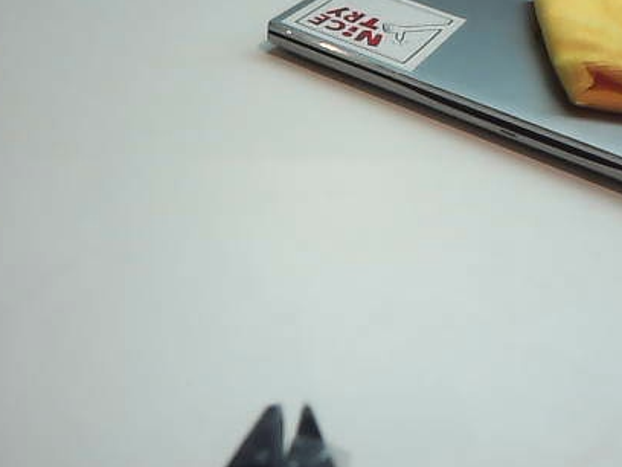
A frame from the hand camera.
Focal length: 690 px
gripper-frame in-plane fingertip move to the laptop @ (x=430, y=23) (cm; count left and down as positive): (-5.4, 6.5)
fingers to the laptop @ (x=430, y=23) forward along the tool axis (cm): 37.6
